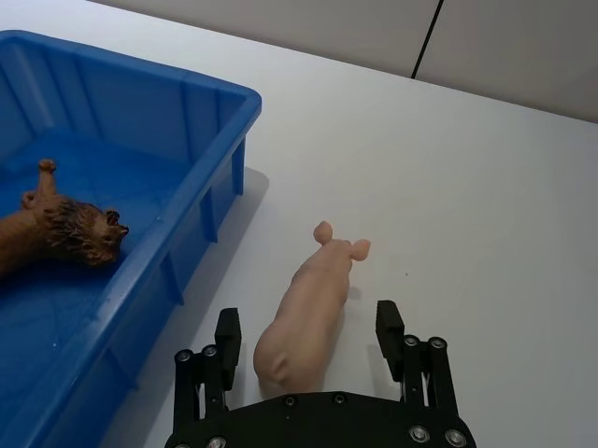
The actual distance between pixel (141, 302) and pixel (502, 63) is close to 44.8cm.
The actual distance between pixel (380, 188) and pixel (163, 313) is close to 19.1cm.
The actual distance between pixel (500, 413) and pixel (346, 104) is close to 29.6cm.
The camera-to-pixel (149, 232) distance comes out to 14.8cm.
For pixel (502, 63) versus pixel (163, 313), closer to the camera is pixel (163, 313).
